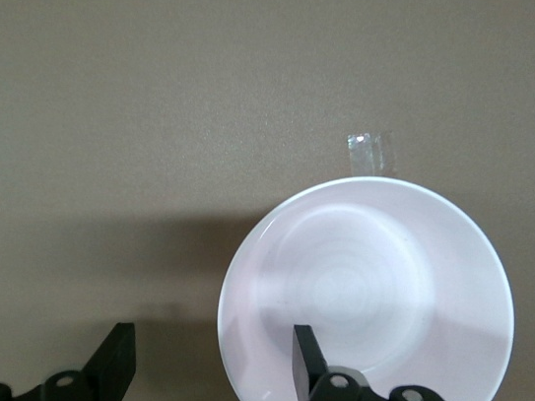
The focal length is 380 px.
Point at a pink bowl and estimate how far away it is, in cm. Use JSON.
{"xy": [368, 296], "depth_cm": 19.5}
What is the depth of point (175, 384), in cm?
20.4
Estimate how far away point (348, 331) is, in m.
0.20
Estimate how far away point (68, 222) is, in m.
0.20
